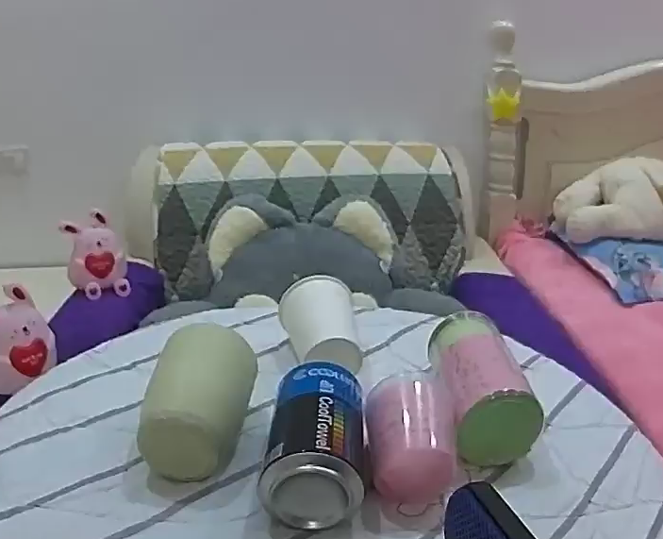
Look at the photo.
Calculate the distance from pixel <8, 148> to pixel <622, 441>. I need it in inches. approx 57.1 in
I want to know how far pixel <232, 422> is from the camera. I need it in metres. 0.381 m from the camera.
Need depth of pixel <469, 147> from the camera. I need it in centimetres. About 137.0 cm from the camera.
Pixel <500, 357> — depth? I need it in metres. Its depth is about 0.423 m.
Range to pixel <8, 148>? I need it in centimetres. Depth: 130.4 cm.
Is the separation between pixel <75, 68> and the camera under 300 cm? yes
